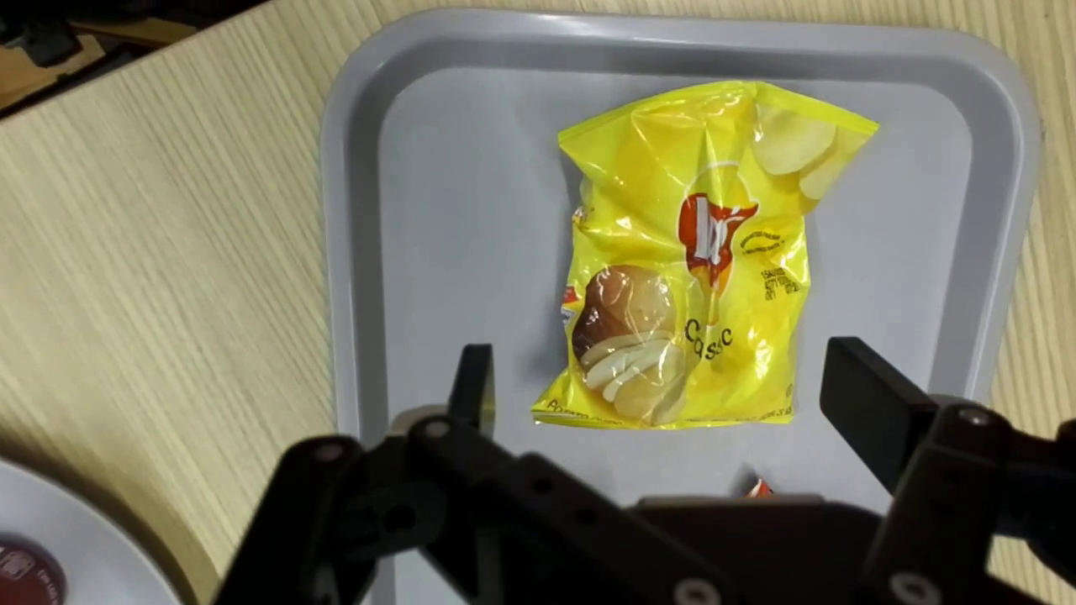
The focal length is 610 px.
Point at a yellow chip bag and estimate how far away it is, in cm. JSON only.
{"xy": [711, 160], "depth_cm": 22.1}
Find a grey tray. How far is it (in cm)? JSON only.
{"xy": [450, 179], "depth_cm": 26.5}
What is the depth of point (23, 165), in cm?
25.5
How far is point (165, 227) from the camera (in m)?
0.265
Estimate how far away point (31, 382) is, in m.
0.279
